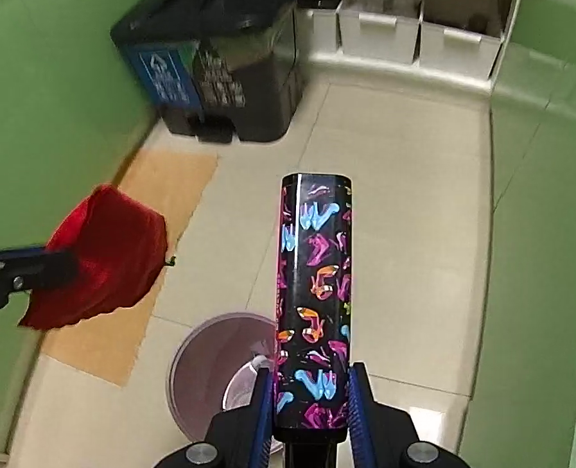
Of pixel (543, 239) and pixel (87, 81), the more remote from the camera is pixel (87, 81).
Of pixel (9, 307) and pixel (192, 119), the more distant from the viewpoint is pixel (192, 119).
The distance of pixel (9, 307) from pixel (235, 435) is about 85.4 centimeters.
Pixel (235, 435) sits 8.5 centimeters from the camera.
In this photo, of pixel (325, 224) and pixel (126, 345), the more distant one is pixel (126, 345).
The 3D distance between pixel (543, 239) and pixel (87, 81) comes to 95.5 centimeters.
